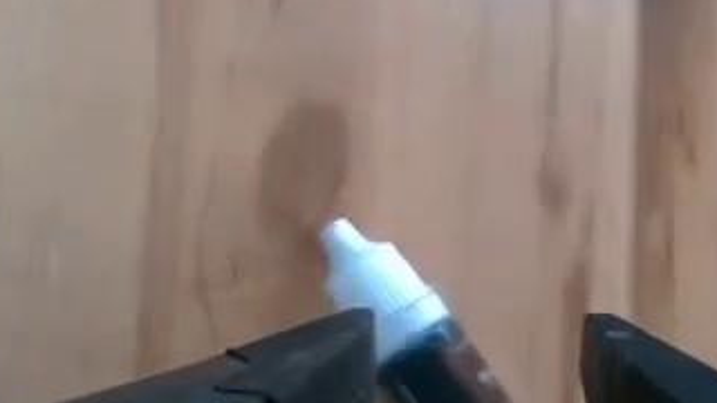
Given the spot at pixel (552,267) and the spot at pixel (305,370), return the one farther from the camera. It would be the spot at pixel (552,267).
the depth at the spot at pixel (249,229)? 14.1 centimeters.
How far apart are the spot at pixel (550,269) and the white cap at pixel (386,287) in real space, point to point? Around 3.4 centimeters.
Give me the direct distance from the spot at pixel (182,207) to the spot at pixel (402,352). Looks like 5.2 centimeters.
